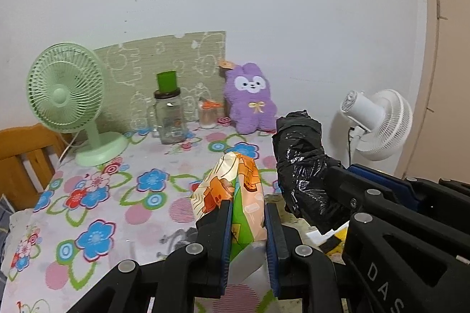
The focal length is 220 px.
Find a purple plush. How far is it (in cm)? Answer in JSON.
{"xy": [252, 98], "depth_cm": 59.8}
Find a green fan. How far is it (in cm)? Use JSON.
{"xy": [64, 96], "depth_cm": 33.9}
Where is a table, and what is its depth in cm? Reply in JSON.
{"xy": [107, 204], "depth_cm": 36.6}
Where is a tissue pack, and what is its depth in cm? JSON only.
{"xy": [233, 190], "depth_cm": 11.9}
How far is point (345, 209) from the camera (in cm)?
11.9
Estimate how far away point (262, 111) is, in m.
0.601
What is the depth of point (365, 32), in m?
0.715
